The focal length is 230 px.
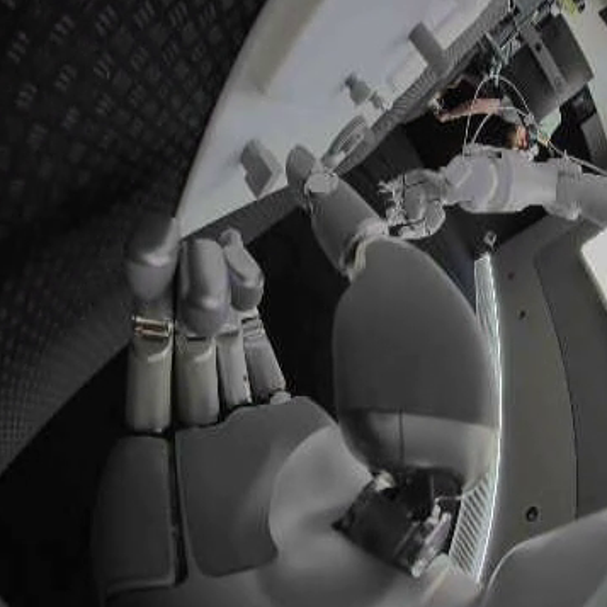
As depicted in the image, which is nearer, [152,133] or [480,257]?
[152,133]

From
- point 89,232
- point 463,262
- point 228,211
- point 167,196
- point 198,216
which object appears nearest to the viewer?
point 89,232

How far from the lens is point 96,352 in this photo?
175mm

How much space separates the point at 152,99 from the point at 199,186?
2.56 inches

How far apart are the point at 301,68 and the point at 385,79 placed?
0.165 meters

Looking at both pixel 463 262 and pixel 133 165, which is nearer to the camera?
pixel 133 165

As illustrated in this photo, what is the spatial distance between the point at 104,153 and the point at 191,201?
0.072m

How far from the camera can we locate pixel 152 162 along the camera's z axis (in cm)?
8.2

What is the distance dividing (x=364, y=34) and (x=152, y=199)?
0.136 metres

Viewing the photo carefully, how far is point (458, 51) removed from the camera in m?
0.334

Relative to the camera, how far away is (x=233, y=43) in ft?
0.209

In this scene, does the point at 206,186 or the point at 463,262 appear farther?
the point at 463,262

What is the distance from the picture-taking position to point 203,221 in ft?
0.546

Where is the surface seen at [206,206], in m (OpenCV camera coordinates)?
(-0.070, -0.056, 0.151)

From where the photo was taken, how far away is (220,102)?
0.084 metres

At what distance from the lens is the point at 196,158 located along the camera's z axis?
4.13 inches

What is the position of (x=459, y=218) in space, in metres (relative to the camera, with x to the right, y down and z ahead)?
(1.862, -0.747, 2.275)

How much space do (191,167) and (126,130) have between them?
52mm

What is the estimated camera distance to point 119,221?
0.301 ft

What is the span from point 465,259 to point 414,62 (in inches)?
107.45

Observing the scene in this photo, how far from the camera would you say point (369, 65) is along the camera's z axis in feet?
0.405

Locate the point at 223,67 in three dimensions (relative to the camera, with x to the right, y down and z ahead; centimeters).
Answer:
(-3.3, -7.9, 7.1)

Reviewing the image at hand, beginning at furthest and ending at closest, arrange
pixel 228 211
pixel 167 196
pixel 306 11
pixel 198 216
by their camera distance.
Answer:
pixel 228 211, pixel 198 216, pixel 167 196, pixel 306 11
